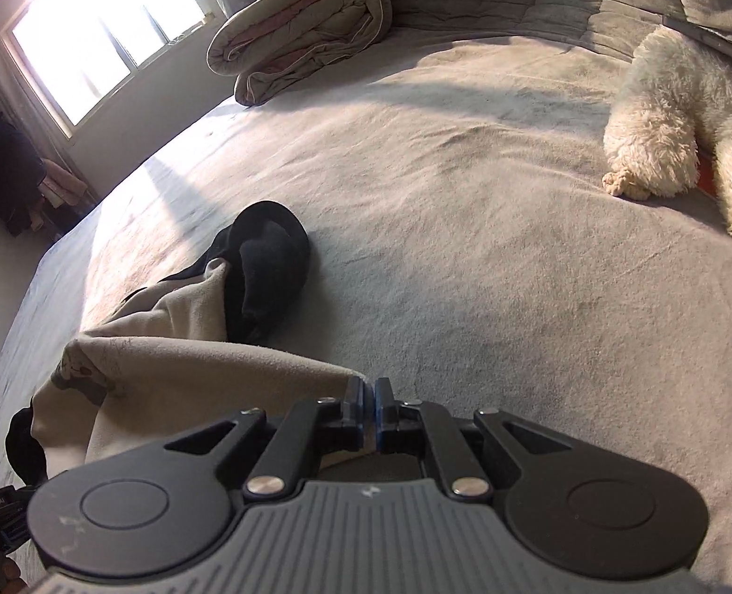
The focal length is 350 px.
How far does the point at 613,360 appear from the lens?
5.39 inches

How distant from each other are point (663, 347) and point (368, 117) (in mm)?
408

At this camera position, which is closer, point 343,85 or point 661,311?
point 661,311

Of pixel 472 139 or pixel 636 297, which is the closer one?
pixel 636 297

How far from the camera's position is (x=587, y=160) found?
22.2 centimetres

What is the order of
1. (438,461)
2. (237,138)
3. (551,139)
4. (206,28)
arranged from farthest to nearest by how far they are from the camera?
(206,28) > (237,138) > (551,139) > (438,461)

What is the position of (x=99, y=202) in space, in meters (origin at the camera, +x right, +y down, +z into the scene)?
(-2.014, -0.722, 2.002)

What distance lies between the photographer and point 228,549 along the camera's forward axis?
42 mm

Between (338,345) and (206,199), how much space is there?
392mm

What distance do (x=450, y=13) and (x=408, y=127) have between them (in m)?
0.500

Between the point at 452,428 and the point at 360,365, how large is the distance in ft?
0.389

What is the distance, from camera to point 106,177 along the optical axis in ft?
6.404

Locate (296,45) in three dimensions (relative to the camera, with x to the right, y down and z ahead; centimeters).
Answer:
(-18.4, -66.9, 73.7)

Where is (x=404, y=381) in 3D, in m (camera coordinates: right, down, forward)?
(0.020, 0.045, 0.181)

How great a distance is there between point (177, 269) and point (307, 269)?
0.217 metres

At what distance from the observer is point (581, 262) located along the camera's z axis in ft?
0.579

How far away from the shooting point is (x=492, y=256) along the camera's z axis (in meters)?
0.206

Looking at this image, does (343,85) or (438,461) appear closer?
(438,461)

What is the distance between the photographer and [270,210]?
289 mm

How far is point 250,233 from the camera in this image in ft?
0.890

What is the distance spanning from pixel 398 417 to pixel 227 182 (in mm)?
488

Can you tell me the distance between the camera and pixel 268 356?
160mm

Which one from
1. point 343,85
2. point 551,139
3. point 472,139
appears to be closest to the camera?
point 551,139
